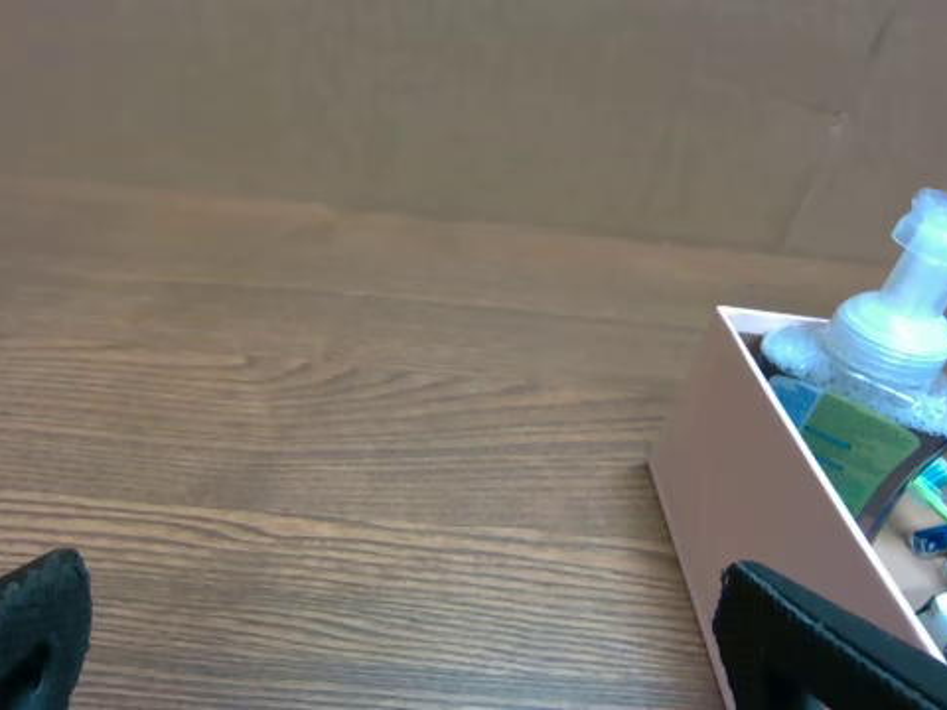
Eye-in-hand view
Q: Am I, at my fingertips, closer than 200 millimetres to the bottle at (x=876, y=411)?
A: No
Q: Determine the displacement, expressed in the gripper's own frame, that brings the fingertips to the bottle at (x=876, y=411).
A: Right 190 millimetres, then down 60 millimetres, then forward 151 millimetres
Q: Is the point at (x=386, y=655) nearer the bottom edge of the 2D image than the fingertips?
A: Yes
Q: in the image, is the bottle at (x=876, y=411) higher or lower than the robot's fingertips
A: Higher
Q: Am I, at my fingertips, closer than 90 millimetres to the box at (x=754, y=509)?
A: No
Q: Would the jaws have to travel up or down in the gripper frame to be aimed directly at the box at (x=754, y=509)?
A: Down
